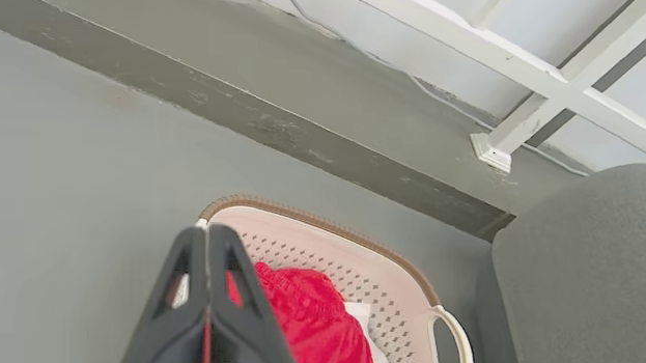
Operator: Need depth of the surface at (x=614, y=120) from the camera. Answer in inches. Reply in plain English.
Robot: The surface at (x=614, y=120) sits about 39.5 in away.
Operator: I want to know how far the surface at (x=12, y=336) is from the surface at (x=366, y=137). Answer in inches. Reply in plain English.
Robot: Approximately 24.0 in.
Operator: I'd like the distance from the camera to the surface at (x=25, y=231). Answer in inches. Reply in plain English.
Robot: It's about 19.8 in away.
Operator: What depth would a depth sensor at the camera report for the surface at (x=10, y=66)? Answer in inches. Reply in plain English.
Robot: About 25.2 in from the camera.
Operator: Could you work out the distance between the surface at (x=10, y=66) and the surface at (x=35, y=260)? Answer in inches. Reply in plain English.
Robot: The distance is about 12.5 in.
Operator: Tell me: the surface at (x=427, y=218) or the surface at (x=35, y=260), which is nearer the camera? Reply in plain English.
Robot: The nearer one is the surface at (x=35, y=260).
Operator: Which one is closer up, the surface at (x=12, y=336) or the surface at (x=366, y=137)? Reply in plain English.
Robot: The closer one is the surface at (x=12, y=336).
